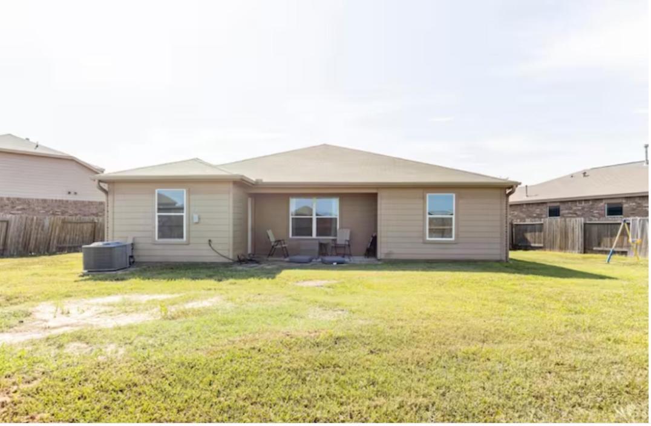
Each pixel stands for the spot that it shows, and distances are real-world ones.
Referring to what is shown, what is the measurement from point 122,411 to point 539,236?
18.7m

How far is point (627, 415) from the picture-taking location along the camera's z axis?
97.7 inches

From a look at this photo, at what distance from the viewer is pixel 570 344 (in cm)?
371

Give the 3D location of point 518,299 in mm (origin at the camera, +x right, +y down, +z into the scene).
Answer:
(2907, 1301, 5824)

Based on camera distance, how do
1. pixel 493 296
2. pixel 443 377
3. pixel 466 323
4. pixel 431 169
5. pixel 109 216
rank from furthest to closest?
pixel 431 169 → pixel 109 216 → pixel 493 296 → pixel 466 323 → pixel 443 377

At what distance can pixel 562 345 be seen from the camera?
3689 millimetres

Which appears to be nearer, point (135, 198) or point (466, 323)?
point (466, 323)

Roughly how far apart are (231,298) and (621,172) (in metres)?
20.8

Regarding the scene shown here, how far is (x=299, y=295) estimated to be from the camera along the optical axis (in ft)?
19.8

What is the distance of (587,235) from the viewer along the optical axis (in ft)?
51.6

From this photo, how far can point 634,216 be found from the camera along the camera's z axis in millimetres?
15883

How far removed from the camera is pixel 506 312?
16.4 feet

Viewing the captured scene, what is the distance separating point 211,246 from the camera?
10.1 m

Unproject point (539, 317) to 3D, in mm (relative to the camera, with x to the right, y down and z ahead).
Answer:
(2602, 1273, 4711)

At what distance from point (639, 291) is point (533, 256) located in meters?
7.98

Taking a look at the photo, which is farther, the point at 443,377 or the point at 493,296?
the point at 493,296

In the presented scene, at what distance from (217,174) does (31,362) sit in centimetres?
699

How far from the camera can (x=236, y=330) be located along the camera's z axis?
4.04 meters

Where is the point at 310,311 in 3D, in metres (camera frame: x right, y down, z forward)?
(-0.20, 1.26, 4.97)

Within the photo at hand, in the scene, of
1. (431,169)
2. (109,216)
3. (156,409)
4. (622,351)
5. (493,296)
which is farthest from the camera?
(431,169)

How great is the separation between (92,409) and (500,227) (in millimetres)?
10769

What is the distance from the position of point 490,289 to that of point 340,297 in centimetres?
268

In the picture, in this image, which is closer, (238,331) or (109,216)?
(238,331)
